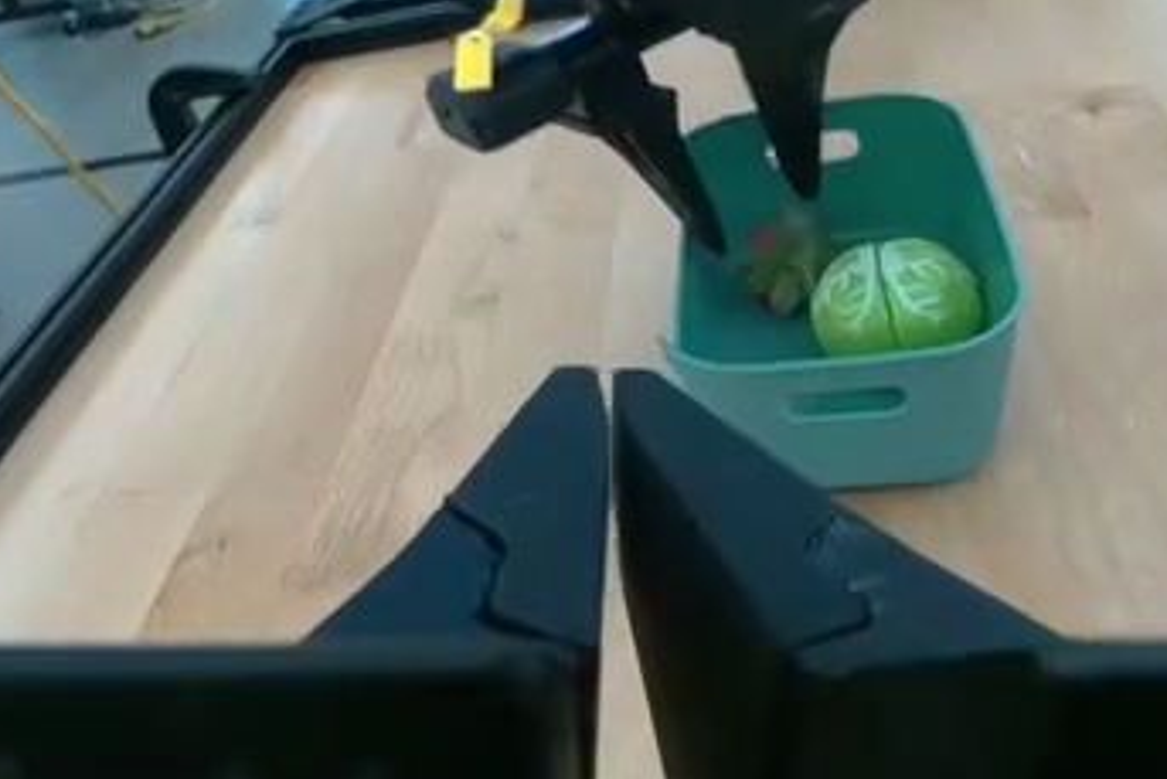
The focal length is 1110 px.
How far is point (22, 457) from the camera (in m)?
0.457
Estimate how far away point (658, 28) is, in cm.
34.8
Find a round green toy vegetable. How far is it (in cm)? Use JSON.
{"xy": [899, 287], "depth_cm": 34.4}
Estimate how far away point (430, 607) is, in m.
0.062
